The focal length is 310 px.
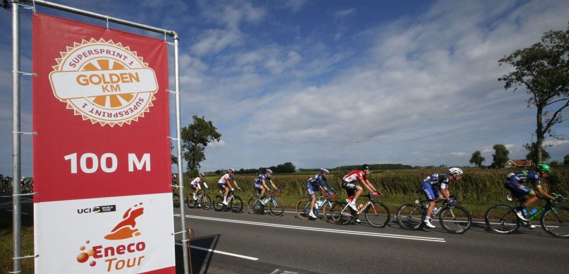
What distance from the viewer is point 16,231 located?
3.01 metres

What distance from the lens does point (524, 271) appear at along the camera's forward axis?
5209 millimetres

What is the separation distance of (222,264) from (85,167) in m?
3.86

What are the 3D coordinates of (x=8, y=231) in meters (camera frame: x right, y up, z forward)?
(-8.94, -3.06, 10.18)

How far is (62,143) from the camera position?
3204 mm

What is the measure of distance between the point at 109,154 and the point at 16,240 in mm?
1109

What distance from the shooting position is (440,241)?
7.50m

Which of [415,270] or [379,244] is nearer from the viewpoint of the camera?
[415,270]

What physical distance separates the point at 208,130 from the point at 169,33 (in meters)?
35.7

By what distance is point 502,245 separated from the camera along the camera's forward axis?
22.7 ft

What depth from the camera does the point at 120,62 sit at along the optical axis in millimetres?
3628

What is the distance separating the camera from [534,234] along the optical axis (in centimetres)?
800

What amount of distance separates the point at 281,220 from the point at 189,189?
76.0ft

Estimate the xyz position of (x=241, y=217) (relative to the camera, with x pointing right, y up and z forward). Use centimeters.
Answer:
(-181, -338, 1296)

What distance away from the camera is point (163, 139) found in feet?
12.6

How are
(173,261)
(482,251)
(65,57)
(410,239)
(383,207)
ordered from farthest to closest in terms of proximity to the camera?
(383,207), (410,239), (482,251), (173,261), (65,57)

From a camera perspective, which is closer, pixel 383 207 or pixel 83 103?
pixel 83 103

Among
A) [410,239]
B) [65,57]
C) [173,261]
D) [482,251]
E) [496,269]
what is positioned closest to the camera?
[65,57]

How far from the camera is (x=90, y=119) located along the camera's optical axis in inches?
133

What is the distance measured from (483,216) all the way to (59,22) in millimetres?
13000

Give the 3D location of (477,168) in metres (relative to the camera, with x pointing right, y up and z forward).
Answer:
(12.12, -1.97, 19.15)

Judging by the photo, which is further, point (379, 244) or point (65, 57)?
point (379, 244)

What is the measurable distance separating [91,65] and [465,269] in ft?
21.3
